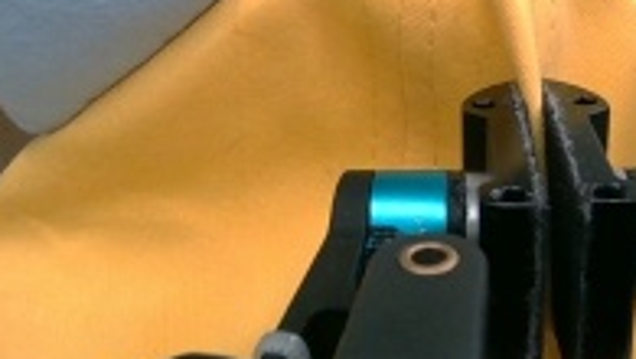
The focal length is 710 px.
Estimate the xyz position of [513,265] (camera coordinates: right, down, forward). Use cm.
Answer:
(2.3, 1.0, 8.3)

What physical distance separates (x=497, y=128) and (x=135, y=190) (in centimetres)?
9.9

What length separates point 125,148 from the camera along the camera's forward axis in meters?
0.174

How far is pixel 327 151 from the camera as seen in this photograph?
16.9 centimetres

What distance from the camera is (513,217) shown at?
0.082m

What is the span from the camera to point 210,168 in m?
0.173

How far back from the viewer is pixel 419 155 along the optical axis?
0.162m

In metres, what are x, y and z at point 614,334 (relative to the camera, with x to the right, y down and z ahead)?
(0.035, 0.019, 0.081)

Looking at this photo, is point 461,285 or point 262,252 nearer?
point 461,285

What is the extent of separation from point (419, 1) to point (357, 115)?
30mm

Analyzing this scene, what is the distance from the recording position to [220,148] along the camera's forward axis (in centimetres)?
17.2

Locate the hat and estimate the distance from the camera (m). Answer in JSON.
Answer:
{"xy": [256, 190], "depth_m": 0.172}

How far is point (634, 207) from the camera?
7.6 cm

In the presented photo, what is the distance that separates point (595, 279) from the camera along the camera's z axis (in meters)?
0.079

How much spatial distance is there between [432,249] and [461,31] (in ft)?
0.287

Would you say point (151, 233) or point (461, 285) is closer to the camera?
point (461, 285)

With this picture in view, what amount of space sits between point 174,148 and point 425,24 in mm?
65
